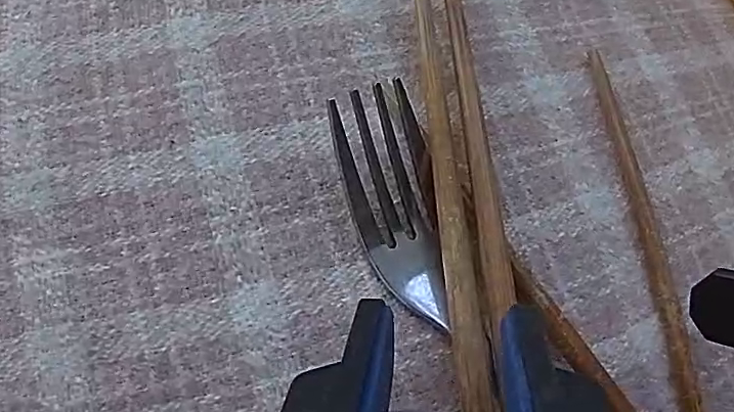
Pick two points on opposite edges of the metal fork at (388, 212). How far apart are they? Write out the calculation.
Real span ≈ 1.8 cm
Edges: (354, 220), (425, 204)
Span in the image = sqrt((425 - 354)^2 + (220 - 204)^2) = 73 px
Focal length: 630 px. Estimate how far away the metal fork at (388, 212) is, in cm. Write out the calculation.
Depth = focal length * real span / span in the image = 630 * 1.8 / 73 = 15.5 cm
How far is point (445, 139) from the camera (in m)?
0.160
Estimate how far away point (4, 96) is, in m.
0.133
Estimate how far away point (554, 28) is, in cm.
20.1
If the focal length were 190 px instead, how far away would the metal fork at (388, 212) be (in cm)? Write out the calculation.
Depth = focal length * real span / span in the image = 190 * 1.8 / 73 = 4.7 cm
